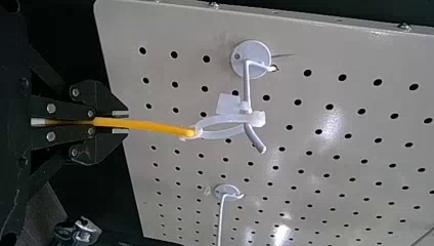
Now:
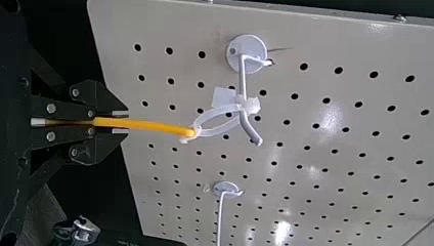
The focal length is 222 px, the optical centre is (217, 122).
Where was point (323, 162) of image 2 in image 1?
[325, 167]
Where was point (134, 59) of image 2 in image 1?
[139, 62]
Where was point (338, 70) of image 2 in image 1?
[342, 77]
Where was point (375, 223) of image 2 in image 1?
[375, 230]
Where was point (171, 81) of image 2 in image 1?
[175, 84]
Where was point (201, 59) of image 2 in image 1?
[205, 64]
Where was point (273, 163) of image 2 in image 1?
[275, 167]
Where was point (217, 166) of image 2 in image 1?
[219, 169]
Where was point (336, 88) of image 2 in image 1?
[339, 95]
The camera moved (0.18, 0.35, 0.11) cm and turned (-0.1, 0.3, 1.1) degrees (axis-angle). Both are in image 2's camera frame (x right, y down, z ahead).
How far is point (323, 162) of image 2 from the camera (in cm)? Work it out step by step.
In image 1: (325, 167)
Lens distortion: small
With the camera's turn undone = (325, 167) rotated by (0.1, -0.3, -1.1) degrees = (324, 164)
Disparity in y = 164 − 162 = 2 px, too small to triangulate
Depth by eye ≈ 24.3 cm
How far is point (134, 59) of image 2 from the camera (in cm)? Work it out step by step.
In image 1: (139, 62)
Lens distortion: small
With the camera's turn undone = (139, 62) rotated by (0.1, -0.3, -1.1) degrees = (137, 63)
Disparity in y = 63 − 59 = 4 px, too small to triangulate
Depth by eye ≈ 20.2 cm
